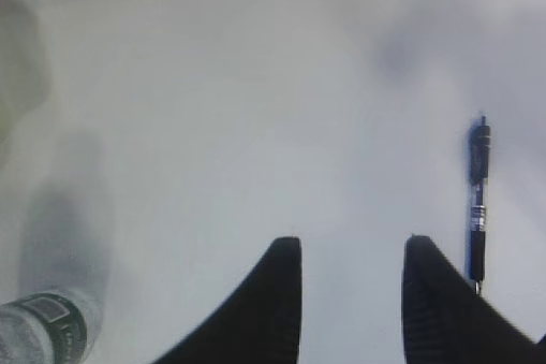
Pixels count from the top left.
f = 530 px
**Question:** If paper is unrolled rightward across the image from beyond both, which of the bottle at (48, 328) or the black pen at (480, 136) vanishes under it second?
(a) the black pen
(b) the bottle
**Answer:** (a) the black pen

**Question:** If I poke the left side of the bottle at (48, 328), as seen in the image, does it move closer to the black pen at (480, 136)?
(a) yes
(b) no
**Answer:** (a) yes

